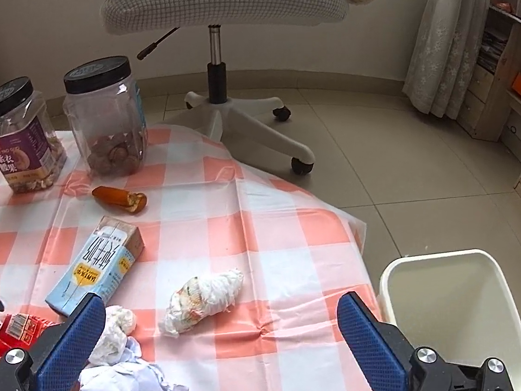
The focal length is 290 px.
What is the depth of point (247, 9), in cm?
36.2
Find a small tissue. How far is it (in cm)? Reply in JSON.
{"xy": [115, 331], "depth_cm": 20.5}
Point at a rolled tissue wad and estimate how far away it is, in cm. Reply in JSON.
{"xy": [206, 301], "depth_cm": 24.3}
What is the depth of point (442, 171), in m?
0.817
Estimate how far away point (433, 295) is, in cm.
30.2
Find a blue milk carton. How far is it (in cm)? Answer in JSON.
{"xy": [97, 270], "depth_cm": 26.0}
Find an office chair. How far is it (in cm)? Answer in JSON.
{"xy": [223, 6], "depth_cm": 34.8}
